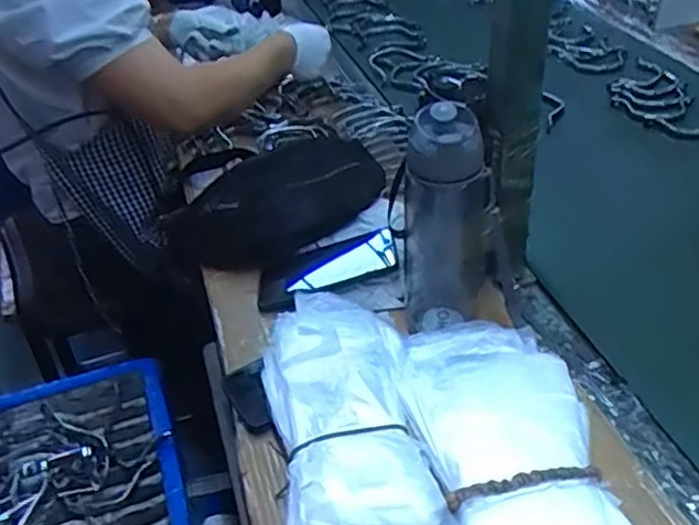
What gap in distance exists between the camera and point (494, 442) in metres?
0.539

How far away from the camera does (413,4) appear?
132.6cm

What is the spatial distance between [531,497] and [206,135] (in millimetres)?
773

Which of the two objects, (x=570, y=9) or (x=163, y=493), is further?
(x=570, y=9)

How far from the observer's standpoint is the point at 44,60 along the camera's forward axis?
0.911 m

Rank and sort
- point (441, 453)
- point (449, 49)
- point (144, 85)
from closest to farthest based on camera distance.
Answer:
point (441, 453), point (144, 85), point (449, 49)

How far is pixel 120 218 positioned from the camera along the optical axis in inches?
44.76

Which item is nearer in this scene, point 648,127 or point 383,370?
point 383,370

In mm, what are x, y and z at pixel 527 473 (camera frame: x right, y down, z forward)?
(133, 158, 520)

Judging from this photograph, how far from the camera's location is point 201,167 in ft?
3.440

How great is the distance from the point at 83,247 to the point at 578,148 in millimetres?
815

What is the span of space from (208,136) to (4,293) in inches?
20.19

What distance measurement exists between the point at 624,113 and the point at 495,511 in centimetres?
69.8

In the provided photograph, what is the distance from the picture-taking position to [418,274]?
2.449 feet

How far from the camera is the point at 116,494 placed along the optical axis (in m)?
0.862

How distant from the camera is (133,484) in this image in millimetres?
871

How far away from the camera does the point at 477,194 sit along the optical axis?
26.12 inches

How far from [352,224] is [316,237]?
0.048m

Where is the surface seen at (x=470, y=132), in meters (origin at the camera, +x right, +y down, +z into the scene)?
(0.098, -0.106, 0.567)

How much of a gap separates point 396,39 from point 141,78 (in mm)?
540

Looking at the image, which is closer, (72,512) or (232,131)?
(72,512)

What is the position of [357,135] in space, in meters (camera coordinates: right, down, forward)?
(0.013, -0.193, 1.056)

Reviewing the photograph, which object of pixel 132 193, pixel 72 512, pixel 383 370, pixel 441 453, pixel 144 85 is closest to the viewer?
pixel 441 453
